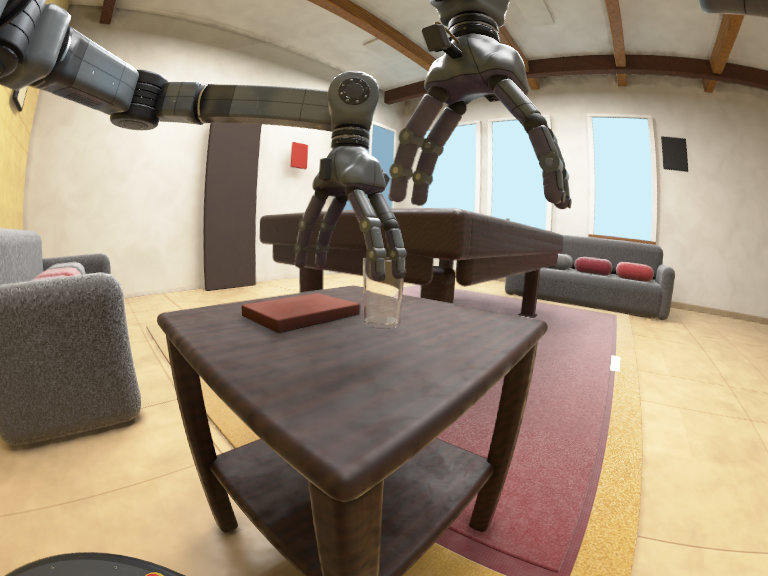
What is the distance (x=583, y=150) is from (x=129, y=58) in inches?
263.85

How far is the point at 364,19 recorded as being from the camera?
10.374ft

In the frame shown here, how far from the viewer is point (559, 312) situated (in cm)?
319.3

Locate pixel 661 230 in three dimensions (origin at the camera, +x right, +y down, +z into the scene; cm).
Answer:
(425.1, -88.1, 365.4)

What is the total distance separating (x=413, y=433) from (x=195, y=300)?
3625mm

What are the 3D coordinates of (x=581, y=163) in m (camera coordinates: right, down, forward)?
(3.227, -2.034, 4.369)

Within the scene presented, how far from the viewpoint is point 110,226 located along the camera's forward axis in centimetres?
279.8

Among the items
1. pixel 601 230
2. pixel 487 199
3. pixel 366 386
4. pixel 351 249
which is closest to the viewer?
pixel 366 386

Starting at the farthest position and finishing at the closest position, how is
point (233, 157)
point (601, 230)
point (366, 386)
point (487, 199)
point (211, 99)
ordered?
point (487, 199), point (601, 230), point (233, 157), point (211, 99), point (366, 386)

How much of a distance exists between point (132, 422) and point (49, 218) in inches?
125.82

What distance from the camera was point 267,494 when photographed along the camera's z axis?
519mm

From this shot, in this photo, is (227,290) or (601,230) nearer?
(227,290)

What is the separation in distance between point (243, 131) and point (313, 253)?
309.5 cm

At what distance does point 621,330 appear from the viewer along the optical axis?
8.191ft

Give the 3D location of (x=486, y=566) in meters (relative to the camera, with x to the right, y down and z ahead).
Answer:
(0.246, 0.667, 0.550)

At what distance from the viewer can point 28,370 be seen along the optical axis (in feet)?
2.013

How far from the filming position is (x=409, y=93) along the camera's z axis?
218.02 inches

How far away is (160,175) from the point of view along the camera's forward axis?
125.06 inches

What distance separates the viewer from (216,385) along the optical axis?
0.307 meters

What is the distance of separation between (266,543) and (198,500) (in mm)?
264

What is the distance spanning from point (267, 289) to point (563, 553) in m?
4.036

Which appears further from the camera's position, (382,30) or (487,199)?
(487,199)

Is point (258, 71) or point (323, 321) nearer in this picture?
point (323, 321)
